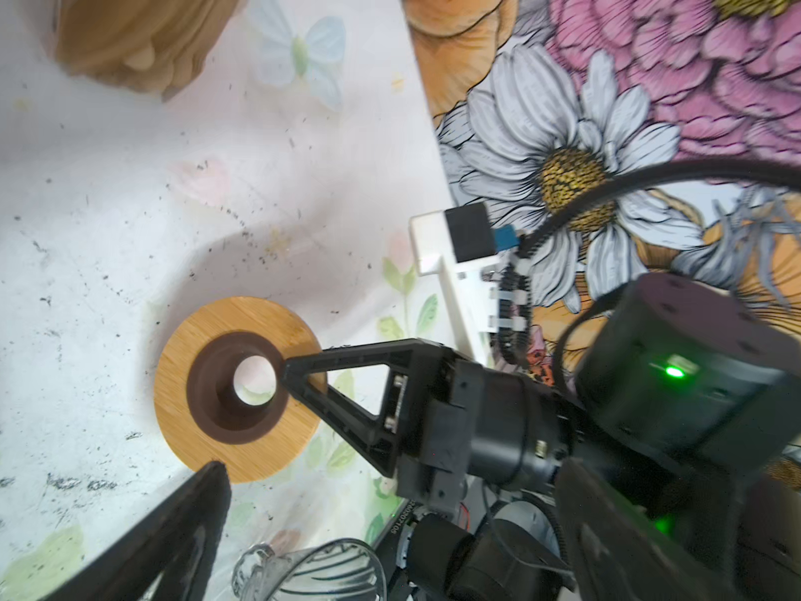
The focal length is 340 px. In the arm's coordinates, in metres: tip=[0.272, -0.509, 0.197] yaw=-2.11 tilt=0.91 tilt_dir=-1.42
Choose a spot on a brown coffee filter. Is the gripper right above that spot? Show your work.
Brown coffee filter: at (212, 426)
Where the gripper would land: (208, 394)
Gap right in the image: about 0.000 m
Gap up in the image: about -0.016 m
Image right, in the arm's axes = (cos(yaw), sin(yaw)) = (cos(-2.11), sin(-2.11)) = (-0.513, -0.858)
Image up, in the arm's axes = (-sin(yaw), cos(yaw)) = (0.858, -0.513)
Move = gap right * image right + gap up * image up = 0.000 * (-0.513, -0.858) + (-0.016) * (0.858, -0.513) = (-0.014, 0.008) m
Target = tip + move = (0.272, -0.509) + (-0.014, 0.008) = (0.258, -0.501) m
Distance to move = sqrt((-0.014)^2 + 0.008^2) = 0.016 m
Lined up (within 0.02 m)? 0.016 < 0.02, so yes
